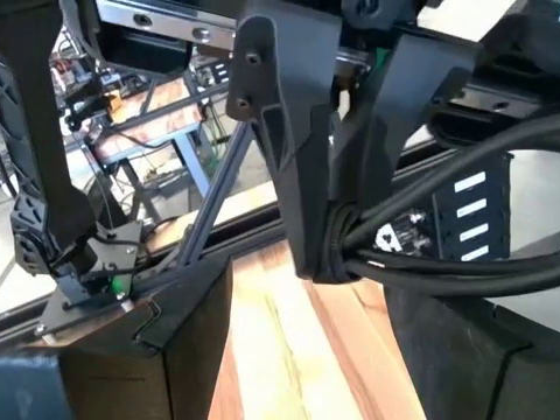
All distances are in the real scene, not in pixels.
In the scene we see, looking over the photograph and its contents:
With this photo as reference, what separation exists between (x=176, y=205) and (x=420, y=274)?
2.083 metres

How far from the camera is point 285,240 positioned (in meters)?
0.491

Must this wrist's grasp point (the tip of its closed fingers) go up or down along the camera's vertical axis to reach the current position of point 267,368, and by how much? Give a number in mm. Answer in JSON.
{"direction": "down", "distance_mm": 122}

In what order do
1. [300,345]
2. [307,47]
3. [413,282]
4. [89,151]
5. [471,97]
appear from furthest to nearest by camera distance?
[89,151]
[300,345]
[471,97]
[307,47]
[413,282]

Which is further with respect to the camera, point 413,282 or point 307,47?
point 307,47

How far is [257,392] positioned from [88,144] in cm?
134.0

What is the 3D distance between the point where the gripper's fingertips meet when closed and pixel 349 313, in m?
0.270

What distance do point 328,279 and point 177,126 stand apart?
1.421 metres

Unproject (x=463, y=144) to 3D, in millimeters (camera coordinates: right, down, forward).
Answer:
(85, -31, 175)

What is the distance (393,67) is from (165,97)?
1493mm

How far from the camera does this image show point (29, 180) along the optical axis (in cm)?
37.4

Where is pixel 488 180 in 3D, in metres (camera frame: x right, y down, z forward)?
(0.282, -0.040, 0.511)

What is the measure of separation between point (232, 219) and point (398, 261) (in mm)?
462

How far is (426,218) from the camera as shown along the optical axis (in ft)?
1.725

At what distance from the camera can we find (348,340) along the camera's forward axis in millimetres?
336

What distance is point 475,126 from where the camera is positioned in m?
0.175

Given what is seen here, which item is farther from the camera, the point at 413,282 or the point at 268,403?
the point at 268,403

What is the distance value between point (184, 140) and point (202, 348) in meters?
1.450

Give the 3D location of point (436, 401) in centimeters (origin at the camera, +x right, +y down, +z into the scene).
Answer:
(3.3, 4.0, 7.7)

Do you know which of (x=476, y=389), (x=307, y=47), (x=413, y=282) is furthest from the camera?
(x=307, y=47)

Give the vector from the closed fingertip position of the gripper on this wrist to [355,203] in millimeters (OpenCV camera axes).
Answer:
(13, -22, 6)

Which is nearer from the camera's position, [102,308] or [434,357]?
[434,357]

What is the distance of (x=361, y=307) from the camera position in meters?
0.362

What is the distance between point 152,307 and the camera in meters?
0.072

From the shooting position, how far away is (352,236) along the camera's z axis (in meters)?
0.106

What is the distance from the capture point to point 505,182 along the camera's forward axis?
51.8 cm

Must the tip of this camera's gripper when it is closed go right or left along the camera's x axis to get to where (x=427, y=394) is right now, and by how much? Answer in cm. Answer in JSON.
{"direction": "right", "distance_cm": 2.2}
